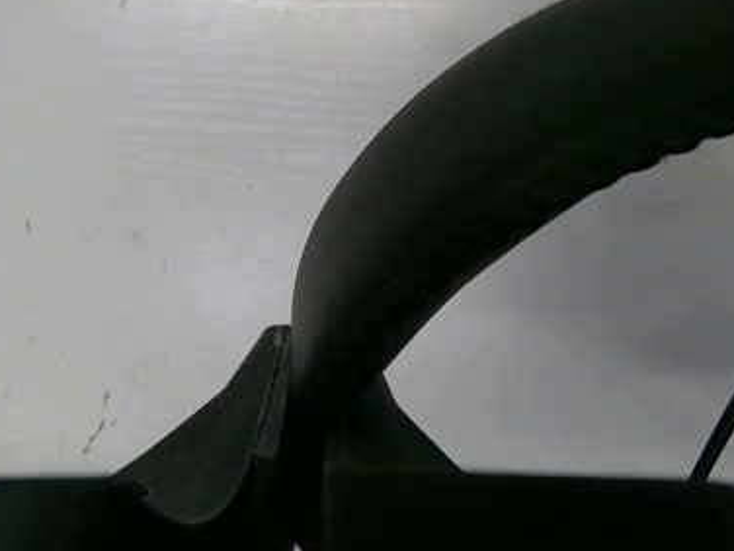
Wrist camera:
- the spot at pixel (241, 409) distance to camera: 103mm
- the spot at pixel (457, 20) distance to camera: 282mm
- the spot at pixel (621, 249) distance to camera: 306mm
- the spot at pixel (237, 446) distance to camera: 89mm
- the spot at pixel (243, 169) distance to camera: 316mm
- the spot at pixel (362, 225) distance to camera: 91mm
